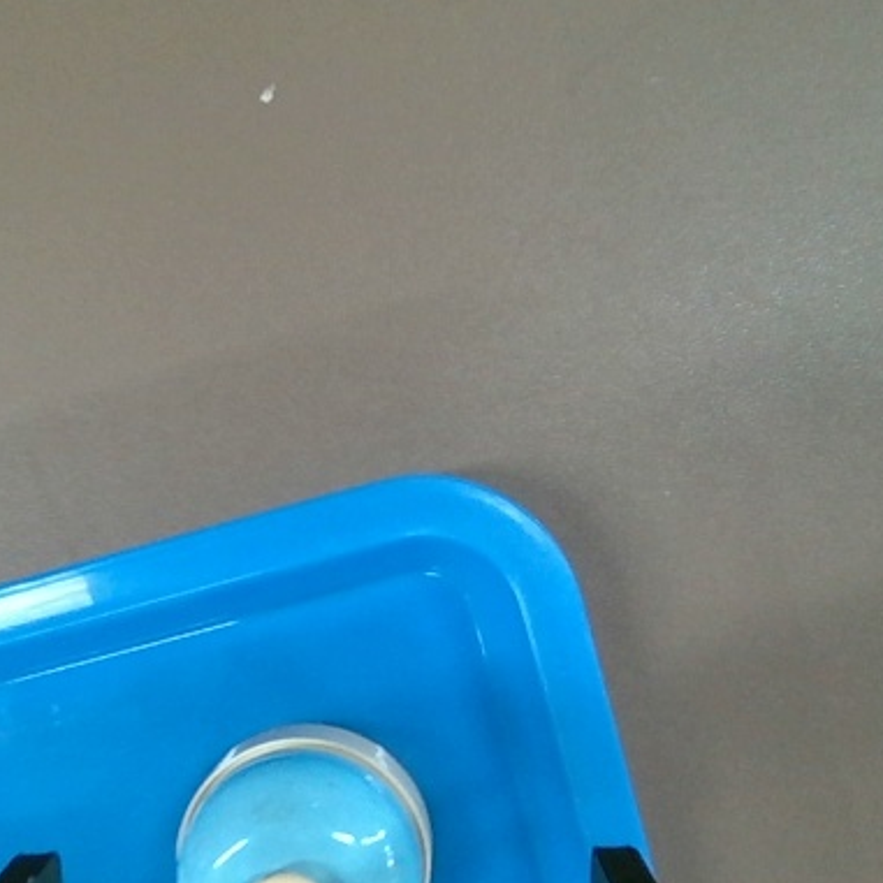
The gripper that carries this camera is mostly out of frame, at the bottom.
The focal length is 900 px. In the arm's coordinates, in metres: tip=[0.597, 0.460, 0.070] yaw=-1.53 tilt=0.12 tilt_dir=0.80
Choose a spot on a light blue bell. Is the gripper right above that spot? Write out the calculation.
Light blue bell: at (302, 858)
Going straight down, the gripper lands at: (352, 792)
Error right in the picture ≈ -0.010 m
Error up in the picture ≈ -0.012 m
Picture right, in the arm's axes = (cos(yaw), sin(yaw)) = (cos(-1.53), sin(-1.53)) = (0.041, -0.999)
Picture up, in the arm's axes = (-sin(yaw), cos(yaw)) = (0.999, 0.041)
Move = error right * picture right + error up * picture up = -0.010 * (0.041, -0.999) + (-0.012) * (0.999, 0.041) = (-0.012, 0.009) m
Target = tip + move = (0.597, 0.460) + (-0.012, 0.009) = (0.585, 0.469) m
Length of the move = sqrt((-0.012)^2 + 0.009^2) = 0.015 m
Lined up (within 0.02 m)? 0.015 < 0.02, so yes
